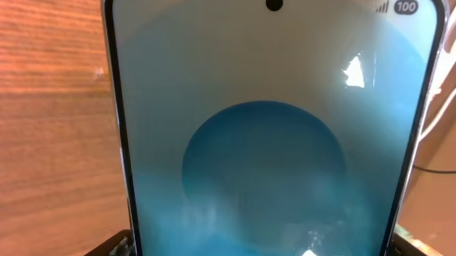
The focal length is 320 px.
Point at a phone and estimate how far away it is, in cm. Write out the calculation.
Position in the image: (273, 62)
Edge pixels: (120, 137), (416, 145)
Size in pixels = sqrt((416 - 120)^2 + (145 - 137)^2) = 296 px
Physical size ≈ 6.9 cm
Distance = focal length * physical size / size in pixels = 320 * 6.9 / 296 = 7.5 cm
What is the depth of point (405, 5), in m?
0.06
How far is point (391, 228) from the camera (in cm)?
8.3
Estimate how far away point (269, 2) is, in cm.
6.5
